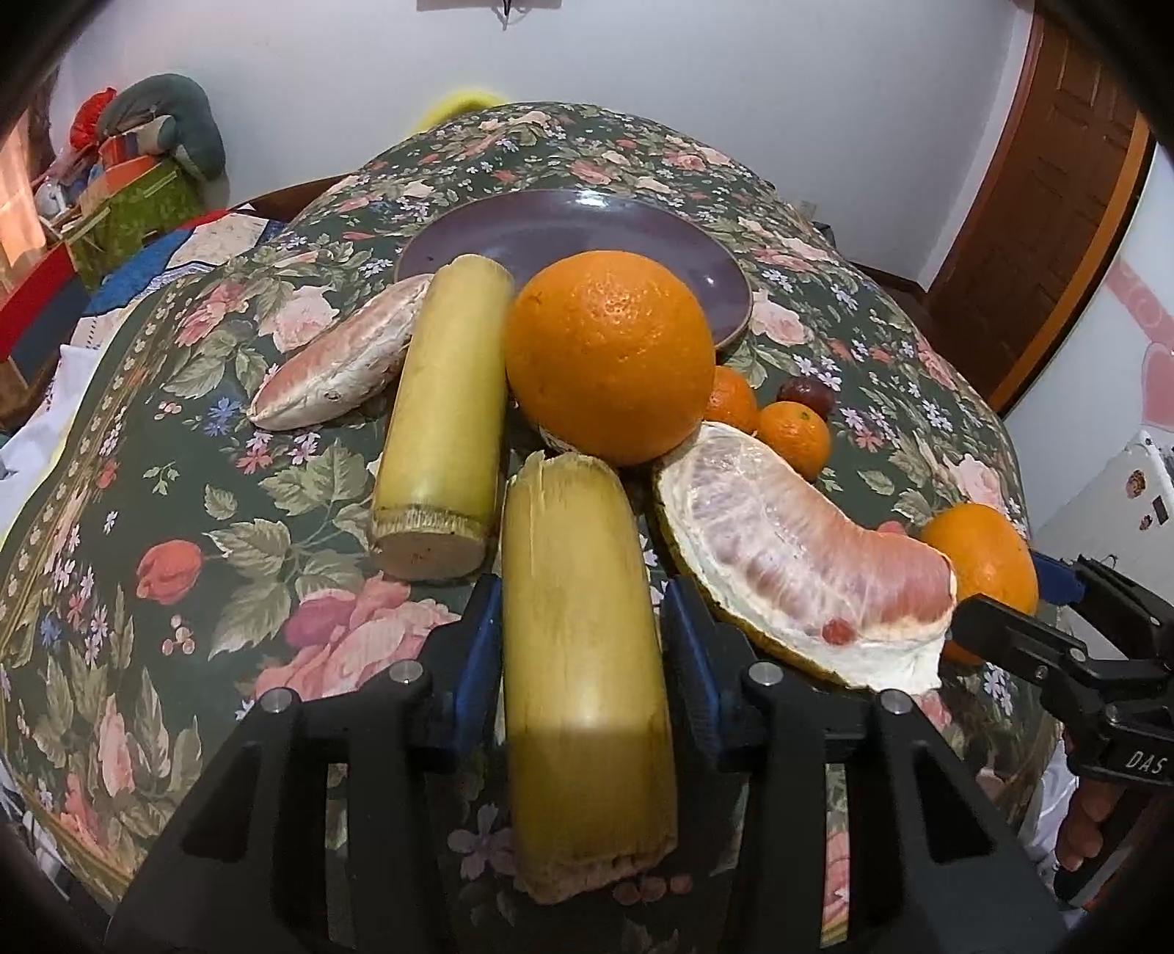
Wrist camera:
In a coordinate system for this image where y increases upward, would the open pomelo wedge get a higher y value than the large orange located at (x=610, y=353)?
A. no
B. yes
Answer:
A
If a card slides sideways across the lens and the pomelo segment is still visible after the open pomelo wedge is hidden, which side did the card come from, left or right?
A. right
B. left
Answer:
A
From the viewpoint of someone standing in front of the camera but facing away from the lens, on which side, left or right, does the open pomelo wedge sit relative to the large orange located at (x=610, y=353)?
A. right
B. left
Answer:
A
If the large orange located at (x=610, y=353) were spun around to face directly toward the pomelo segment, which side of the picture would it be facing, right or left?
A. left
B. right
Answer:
A
